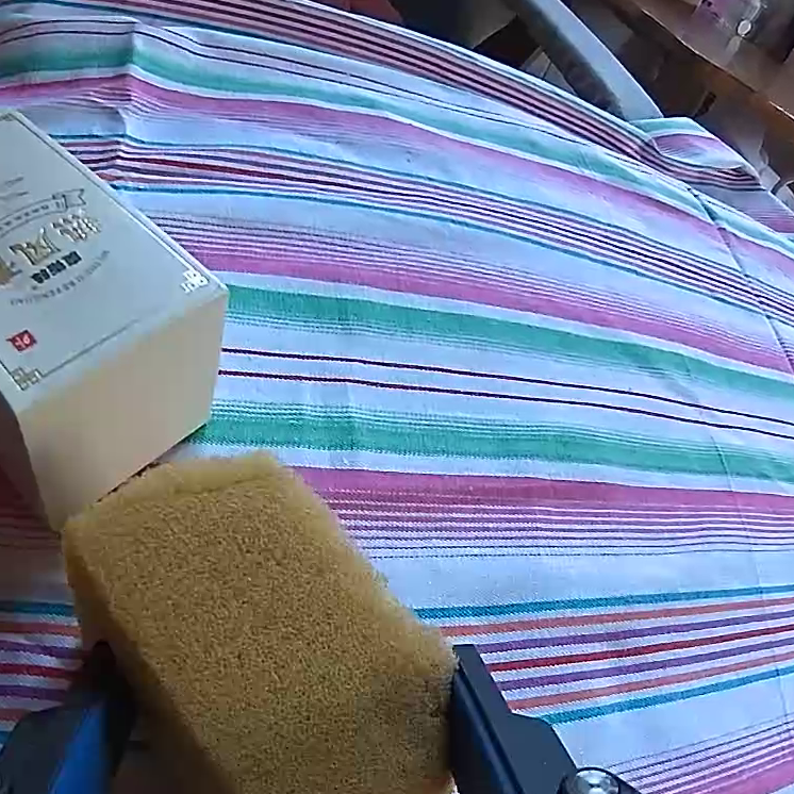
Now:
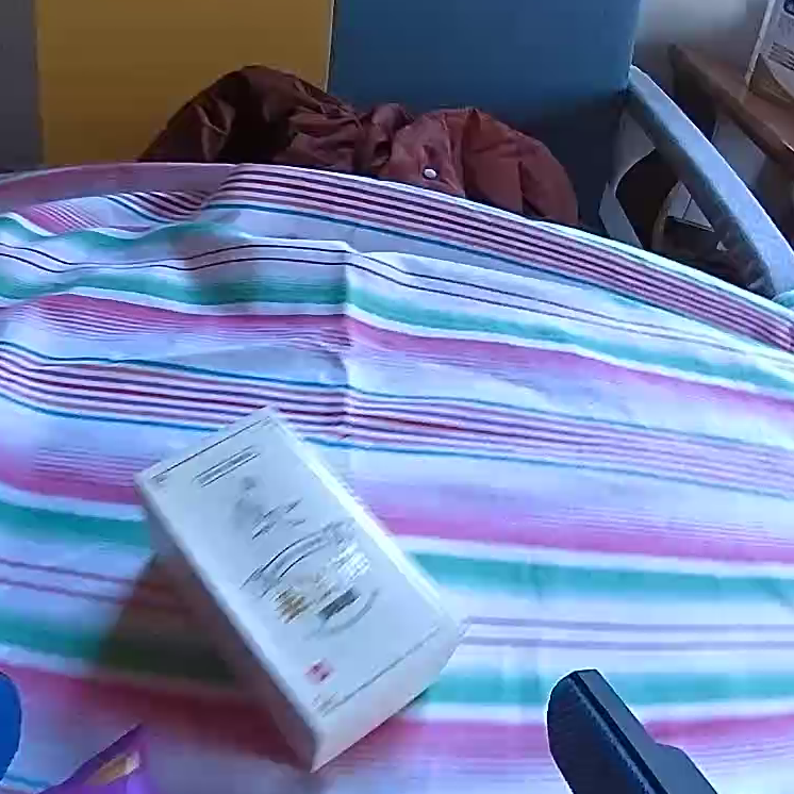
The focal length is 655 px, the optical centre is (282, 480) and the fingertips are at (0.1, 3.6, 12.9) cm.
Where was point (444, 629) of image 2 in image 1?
[198, 293]
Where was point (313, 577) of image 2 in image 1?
[28, 243]
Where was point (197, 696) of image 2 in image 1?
out of view
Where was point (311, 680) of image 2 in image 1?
[10, 349]
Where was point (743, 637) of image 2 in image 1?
[606, 400]
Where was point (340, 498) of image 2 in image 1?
[74, 171]
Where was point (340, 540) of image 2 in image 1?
[67, 206]
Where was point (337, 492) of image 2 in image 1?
[73, 167]
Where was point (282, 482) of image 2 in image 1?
[6, 163]
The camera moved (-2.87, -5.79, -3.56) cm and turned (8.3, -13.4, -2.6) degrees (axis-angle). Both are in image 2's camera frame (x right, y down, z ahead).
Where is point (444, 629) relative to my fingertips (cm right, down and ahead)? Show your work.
Match in image 1: (198, 293)
Lens distortion: small
Corrected for the turn = (198, 293) rotated by (-8.3, 13.4, 2.6) degrees = (359, 393)
Disparity in y = 393 - 629 = -236 px
Pixels from centre = 393 - 480 = -87 px
Depth = (focal length × move down - pixels from centre × move ahead) / disparity = (655 × (-5.79) - (-87) × (-3.56)) / (-236) = (-3792.45 - 309.72) / (-236) = -4102.17 / (-236) = 17.4 cm
Right of the camera ≈ 4.5 cm
Down from the camera ≈ 4.1 cm
Offset = (right, down, depth) - fingertips = (4.5, 4.1, 17.4) - (0.1, 3.6, 12.9) = (4.4, 0.5, 4.5) cm
Between the fingers? no
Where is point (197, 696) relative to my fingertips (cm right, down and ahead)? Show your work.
Match in image 1: out of view, so can't triangulate
Depth ≈ 20.2 cm
Right of the camera ≈ -2.7 cm
Down from the camera ≈ 7.0 cm
Offset = (right, down, depth) - fingertips = (-2.7, 7.0, 20.2) - (0.1, 3.6, 12.9) = (-2.8, 3.4, 7.3) cm
Between the fingers? no
